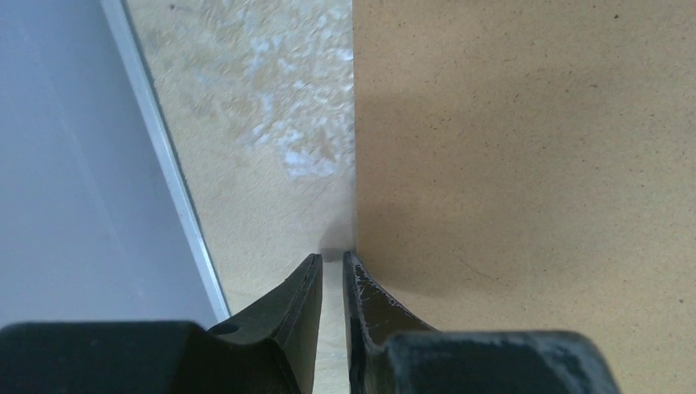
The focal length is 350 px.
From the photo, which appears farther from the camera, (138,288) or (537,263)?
(138,288)

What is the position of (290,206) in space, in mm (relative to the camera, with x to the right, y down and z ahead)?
(-26, 2, 143)

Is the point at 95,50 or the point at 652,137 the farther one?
the point at 95,50

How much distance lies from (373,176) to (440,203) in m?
0.026

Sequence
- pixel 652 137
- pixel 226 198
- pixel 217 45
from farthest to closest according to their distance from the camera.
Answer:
1. pixel 226 198
2. pixel 217 45
3. pixel 652 137

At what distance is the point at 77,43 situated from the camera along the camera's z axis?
139 millimetres

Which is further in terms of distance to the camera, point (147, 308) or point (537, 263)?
point (147, 308)

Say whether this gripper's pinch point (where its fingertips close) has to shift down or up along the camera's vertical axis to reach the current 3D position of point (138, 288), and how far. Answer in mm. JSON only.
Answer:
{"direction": "down", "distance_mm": 22}

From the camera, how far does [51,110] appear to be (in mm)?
147

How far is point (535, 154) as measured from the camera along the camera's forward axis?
0.367 feet

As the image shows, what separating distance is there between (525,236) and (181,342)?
0.120 metres

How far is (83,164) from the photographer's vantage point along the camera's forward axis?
159mm

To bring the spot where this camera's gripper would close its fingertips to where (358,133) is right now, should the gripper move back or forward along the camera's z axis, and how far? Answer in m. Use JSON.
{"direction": "back", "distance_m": 0.025}

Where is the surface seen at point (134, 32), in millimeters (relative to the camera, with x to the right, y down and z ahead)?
(-82, -63, 130)

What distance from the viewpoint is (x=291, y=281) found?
107mm

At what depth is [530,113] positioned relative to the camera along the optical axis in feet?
0.352

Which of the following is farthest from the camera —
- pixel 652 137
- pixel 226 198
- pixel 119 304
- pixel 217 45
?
pixel 119 304

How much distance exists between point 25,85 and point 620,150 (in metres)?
0.222

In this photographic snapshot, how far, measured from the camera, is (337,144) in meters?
0.127

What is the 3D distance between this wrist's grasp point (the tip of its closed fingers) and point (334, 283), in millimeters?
12

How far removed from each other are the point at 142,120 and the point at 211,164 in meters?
0.034

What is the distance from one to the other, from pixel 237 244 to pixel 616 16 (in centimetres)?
15.4

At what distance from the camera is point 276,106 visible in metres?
0.127

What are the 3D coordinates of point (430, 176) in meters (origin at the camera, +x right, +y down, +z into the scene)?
(0.027, -0.008, 0.123)

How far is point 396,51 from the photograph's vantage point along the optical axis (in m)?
0.108

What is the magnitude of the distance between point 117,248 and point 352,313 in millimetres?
149

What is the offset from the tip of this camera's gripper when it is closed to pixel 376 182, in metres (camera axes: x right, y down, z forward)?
(0.016, -0.031, -0.019)
